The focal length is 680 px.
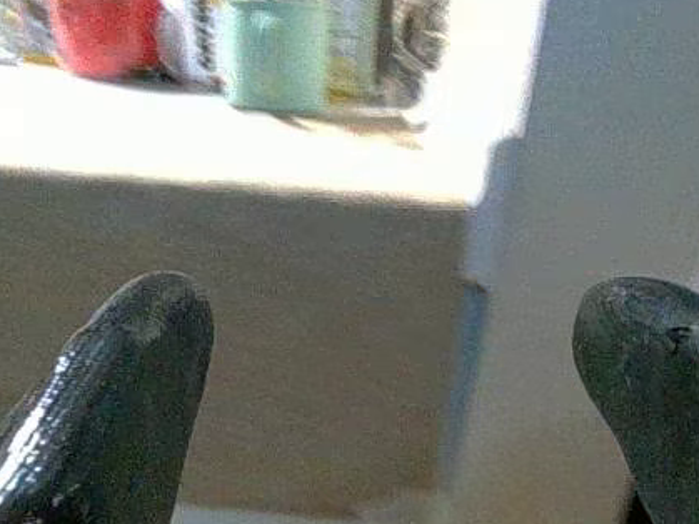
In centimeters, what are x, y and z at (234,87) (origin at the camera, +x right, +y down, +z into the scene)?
(-8.2, -12.4, 47.8)

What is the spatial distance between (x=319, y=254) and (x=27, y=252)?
0.425 ft

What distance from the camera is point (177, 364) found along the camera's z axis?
8.6 cm

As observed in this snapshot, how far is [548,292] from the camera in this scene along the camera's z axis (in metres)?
0.30

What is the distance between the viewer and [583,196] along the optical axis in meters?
0.28

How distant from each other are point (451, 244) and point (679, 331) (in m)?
0.22

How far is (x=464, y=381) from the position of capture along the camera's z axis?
324mm

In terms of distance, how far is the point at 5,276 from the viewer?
30.1 centimetres

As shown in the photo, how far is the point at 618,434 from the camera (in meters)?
0.09

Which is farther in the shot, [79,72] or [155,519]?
[79,72]

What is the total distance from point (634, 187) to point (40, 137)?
281mm

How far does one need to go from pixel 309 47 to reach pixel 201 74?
0.14 meters

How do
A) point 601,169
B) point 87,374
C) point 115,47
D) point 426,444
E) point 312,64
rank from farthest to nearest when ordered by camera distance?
point 115,47 → point 312,64 → point 426,444 → point 601,169 → point 87,374

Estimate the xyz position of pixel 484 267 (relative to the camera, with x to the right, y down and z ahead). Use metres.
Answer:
(0.060, 0.003, 0.298)

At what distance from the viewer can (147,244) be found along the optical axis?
295 millimetres

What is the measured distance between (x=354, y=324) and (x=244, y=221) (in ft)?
0.23

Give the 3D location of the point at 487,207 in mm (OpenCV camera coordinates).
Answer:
(58, -23, 284)

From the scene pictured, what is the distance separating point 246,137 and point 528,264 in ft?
0.57

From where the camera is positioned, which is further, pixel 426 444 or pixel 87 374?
pixel 426 444

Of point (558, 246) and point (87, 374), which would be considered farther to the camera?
point (558, 246)

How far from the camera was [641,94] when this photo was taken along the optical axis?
0.27m

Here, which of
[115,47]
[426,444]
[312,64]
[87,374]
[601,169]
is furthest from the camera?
[115,47]

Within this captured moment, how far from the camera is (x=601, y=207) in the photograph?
0.936 feet
